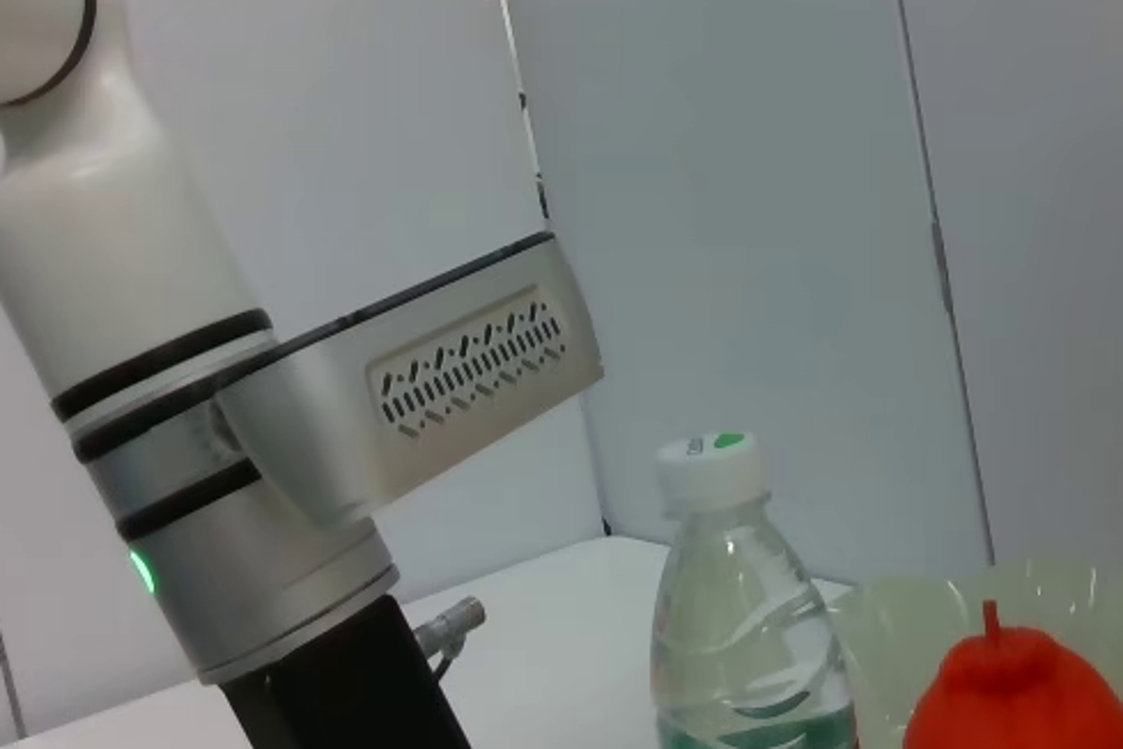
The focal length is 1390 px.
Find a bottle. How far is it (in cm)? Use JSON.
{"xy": [756, 720], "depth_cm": 39.9}
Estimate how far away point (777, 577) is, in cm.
41.1
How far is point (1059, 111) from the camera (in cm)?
62.5
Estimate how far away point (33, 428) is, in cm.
83.3
